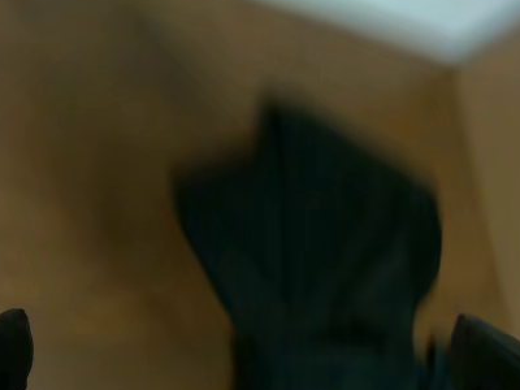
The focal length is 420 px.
jaw tips to the black garment located at x=311, y=224 forward along the approach axis: 27.4 centimeters.
left or right from the gripper to the black garment located at x=311, y=224: Right.
